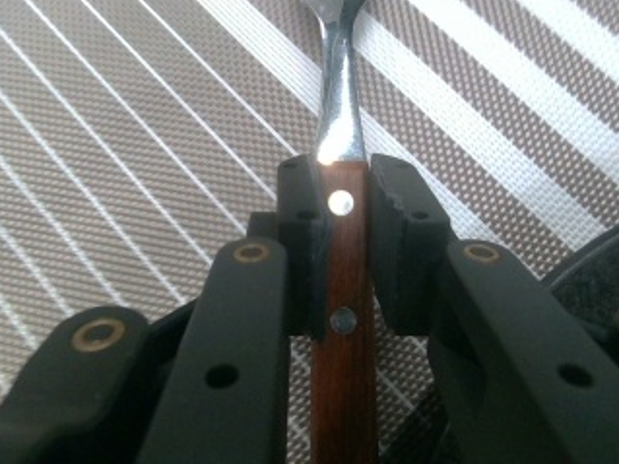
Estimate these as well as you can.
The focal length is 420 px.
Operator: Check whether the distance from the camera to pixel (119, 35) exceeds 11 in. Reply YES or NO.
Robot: NO
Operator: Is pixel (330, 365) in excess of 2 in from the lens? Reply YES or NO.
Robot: YES
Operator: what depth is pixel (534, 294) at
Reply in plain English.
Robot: Estimated at 2.7 in.
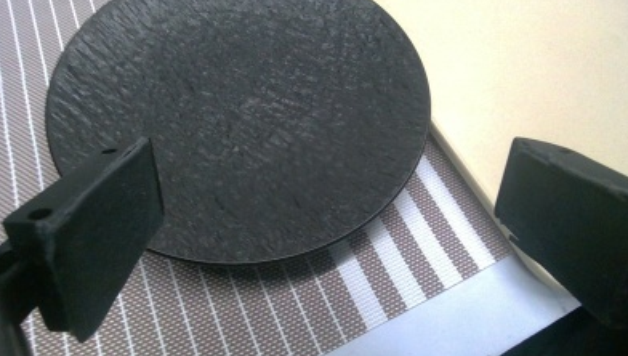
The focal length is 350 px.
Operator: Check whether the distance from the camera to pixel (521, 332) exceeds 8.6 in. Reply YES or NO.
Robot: NO
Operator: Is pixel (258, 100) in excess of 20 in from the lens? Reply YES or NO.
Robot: NO
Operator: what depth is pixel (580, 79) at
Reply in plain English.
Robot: Estimated at 9.7 in.
